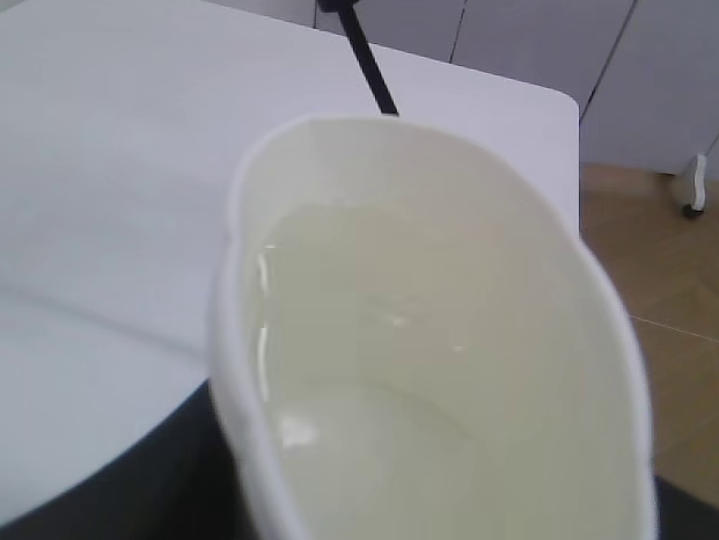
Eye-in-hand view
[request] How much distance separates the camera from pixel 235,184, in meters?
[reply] 0.441 meters.
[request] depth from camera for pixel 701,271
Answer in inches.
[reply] 66.9 inches.
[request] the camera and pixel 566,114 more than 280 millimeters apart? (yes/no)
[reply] Yes.
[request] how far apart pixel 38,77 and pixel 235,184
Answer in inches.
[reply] 9.0 inches.
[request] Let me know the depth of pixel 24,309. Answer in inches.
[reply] 13.2 inches.
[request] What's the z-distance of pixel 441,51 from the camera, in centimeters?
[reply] 171.5 centimeters.
